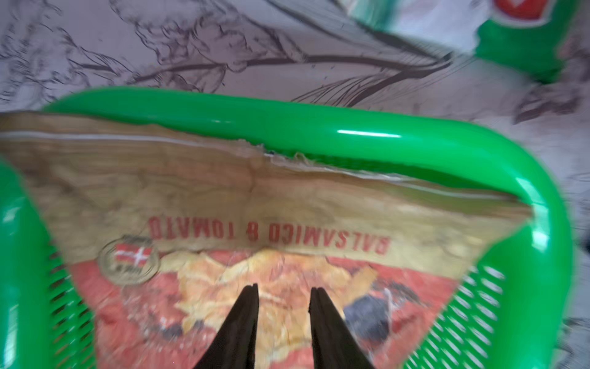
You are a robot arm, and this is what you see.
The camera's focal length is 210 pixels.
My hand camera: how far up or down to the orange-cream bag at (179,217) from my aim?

up 1.0 in

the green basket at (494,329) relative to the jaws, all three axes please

right 4.3 in, down 1.0 in, forward 0.0 in

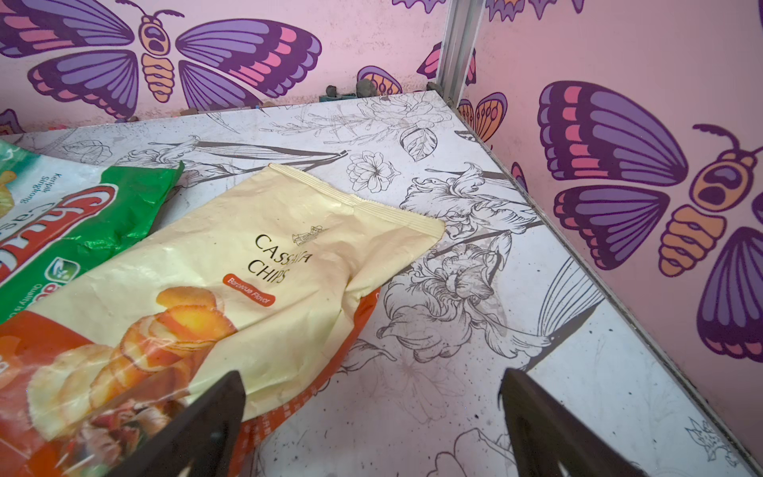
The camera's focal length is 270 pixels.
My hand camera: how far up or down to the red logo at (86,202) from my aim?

up 0.2 in

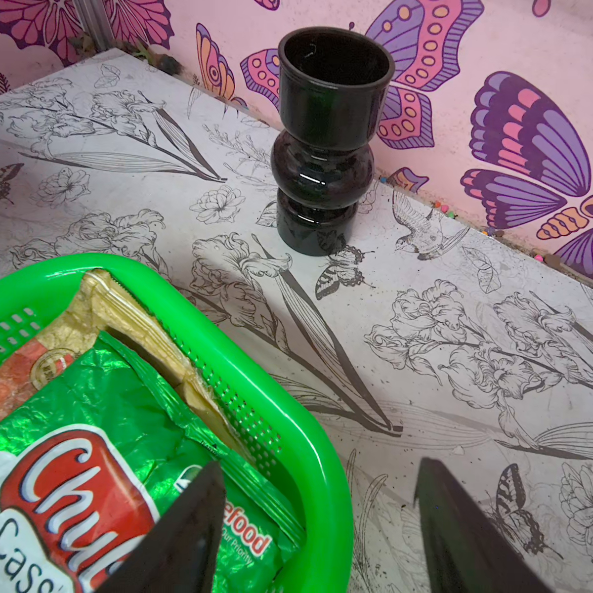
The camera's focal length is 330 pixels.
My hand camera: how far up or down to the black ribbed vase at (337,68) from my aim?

up 4.7 in

